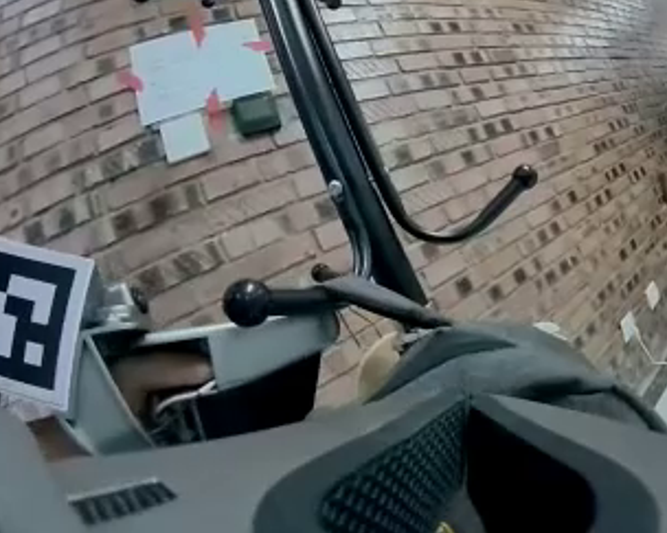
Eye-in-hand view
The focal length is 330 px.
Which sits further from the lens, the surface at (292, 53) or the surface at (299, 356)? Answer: The surface at (292, 53)
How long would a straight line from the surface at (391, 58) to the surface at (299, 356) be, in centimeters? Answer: 81.5 cm
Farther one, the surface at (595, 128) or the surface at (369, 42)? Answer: The surface at (595, 128)
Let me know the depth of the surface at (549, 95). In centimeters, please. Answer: 83.3 cm
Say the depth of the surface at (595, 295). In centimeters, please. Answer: 80.0 cm
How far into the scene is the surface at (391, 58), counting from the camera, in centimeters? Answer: 75.1 cm
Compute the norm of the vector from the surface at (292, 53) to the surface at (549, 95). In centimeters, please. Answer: 100.4 cm
